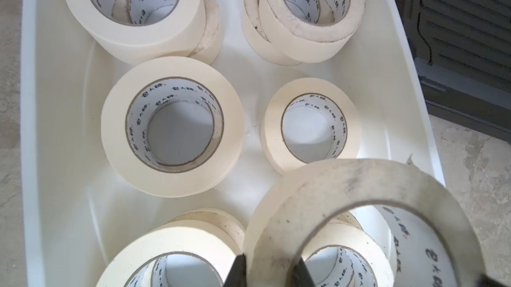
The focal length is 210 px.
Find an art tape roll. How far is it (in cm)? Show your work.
Pixel: (168, 80)
Edges: (101, 126), (243, 126)
Span in the image = 243 - 101 = 142 px
True span: about 11.5 cm
Distance from the camera = focal length * true span / span in the image = 210 * 11.5 / 142 = 17.0 cm
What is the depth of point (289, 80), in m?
0.282
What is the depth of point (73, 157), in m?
0.173
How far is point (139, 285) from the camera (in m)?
0.185
